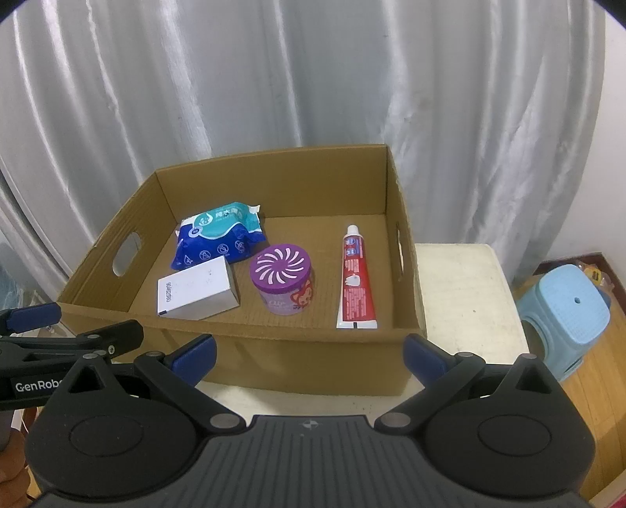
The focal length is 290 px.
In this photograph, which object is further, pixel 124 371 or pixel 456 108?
pixel 456 108

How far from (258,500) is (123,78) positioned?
65.9 centimetres

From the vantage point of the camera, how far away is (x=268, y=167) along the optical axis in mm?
408

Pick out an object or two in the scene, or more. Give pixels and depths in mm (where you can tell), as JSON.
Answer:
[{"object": "light blue plastic stool", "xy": [567, 317]}, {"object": "grey curtain", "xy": [274, 78], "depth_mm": 431}, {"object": "pale table", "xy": [462, 289], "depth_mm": 331}]

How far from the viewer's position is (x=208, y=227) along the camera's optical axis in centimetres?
37.7

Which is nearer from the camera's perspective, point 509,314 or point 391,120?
point 509,314

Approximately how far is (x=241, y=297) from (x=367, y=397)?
19.7 centimetres

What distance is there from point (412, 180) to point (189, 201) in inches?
16.73

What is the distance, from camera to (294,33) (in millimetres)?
378

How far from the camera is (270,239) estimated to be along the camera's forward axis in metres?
0.430

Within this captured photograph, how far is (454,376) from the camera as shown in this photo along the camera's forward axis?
7.0 centimetres

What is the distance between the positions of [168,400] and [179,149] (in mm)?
551

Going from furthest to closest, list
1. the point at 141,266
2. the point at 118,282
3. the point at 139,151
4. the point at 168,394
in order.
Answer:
the point at 139,151, the point at 141,266, the point at 118,282, the point at 168,394

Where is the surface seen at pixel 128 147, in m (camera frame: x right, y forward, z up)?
(-0.413, 0.532, 0.261)

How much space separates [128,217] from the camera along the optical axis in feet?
1.225

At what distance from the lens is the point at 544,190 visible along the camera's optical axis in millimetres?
532

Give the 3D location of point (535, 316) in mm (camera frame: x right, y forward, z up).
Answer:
(635, 630, -155)

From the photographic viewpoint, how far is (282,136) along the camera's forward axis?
1.657 ft
